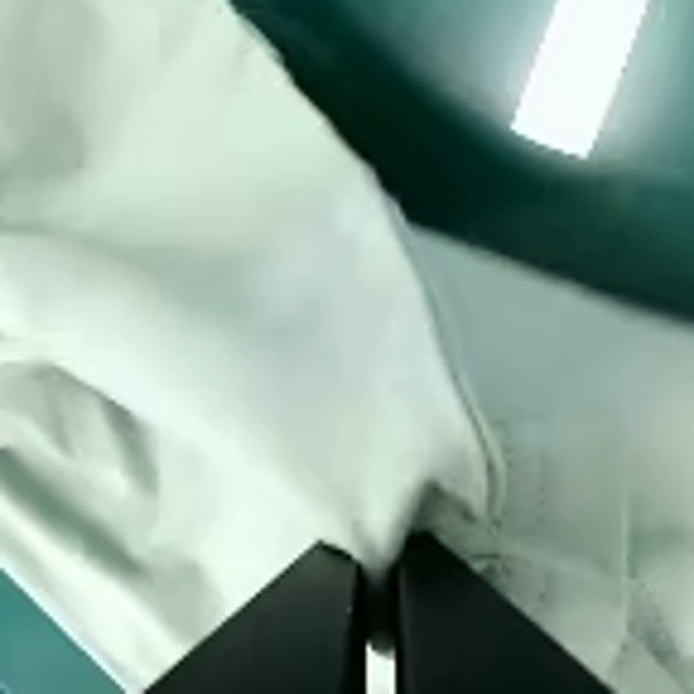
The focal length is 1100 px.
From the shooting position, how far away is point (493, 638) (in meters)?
0.122

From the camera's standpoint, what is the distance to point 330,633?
123 millimetres

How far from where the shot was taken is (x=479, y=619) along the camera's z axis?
128 mm

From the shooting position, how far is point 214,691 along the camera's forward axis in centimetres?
10.8

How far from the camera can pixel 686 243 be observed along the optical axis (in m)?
0.334

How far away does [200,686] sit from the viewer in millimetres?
109

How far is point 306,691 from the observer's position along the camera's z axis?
110 mm

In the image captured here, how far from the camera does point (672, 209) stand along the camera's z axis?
0.334 m

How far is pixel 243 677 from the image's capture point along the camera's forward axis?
0.365 feet

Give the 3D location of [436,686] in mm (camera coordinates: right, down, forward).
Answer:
(9, 35, 112)
